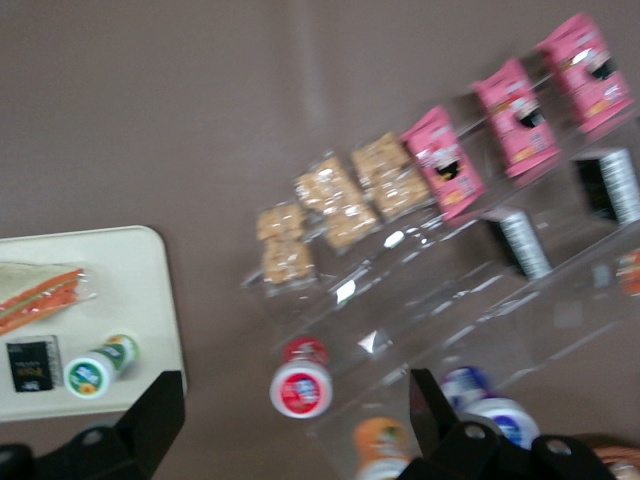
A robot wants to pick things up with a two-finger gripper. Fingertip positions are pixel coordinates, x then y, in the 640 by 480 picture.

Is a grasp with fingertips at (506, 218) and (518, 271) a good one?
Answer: No

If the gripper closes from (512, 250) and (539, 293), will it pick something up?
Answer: No

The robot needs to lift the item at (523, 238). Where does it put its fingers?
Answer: [[486, 255], [539, 233]]

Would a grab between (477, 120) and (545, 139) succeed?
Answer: No

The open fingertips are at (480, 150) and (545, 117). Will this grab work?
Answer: Yes

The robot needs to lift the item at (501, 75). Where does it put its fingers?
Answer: [[476, 144], [541, 106]]

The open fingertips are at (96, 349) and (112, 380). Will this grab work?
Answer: No

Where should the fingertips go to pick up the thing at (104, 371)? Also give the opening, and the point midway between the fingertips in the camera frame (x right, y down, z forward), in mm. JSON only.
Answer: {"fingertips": [[81, 344], [119, 389]], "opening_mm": 75, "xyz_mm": [-289, 164, 494]}

